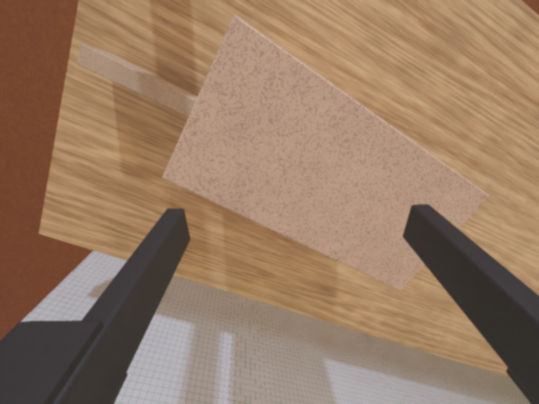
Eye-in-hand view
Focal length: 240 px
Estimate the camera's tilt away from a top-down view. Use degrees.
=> 23°.
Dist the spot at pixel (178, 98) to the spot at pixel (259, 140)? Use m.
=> 0.192 metres.
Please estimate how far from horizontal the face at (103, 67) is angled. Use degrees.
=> 0°.
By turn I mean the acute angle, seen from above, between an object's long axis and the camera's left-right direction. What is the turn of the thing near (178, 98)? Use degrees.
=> 26°.
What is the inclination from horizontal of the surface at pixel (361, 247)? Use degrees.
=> 0°.
